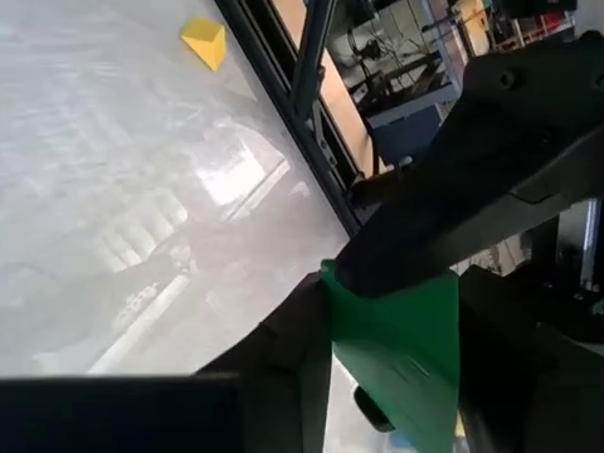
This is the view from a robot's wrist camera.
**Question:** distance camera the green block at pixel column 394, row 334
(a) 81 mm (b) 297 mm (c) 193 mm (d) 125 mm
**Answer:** a

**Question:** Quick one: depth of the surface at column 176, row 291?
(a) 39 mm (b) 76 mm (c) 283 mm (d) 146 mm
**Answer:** c

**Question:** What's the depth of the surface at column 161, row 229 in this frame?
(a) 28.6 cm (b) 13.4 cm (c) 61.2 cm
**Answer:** a

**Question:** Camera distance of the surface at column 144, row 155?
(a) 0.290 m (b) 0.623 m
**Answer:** a

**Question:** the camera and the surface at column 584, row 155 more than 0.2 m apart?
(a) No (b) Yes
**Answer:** a

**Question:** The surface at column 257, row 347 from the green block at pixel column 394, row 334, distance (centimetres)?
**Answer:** 2.9 cm

